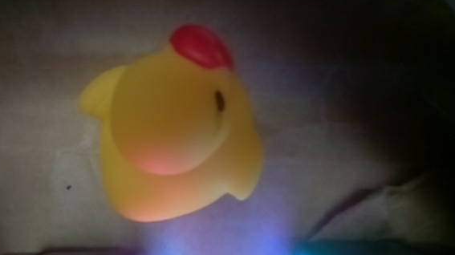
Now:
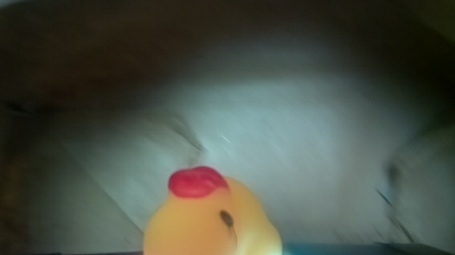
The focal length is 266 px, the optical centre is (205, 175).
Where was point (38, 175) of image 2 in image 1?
out of view
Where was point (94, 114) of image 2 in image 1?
out of view
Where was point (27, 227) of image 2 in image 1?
out of view
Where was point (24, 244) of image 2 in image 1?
out of view
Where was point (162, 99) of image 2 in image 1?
out of view
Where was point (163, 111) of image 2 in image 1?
out of view
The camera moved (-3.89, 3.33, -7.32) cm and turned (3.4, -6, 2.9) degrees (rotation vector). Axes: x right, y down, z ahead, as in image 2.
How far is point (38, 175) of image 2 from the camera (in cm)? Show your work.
Match in image 1: out of view, so can't triangulate
Estimated depth ≈ 14.4 cm
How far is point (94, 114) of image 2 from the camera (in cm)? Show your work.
Match in image 1: out of view, so can't triangulate
Estimated depth ≈ 14.2 cm
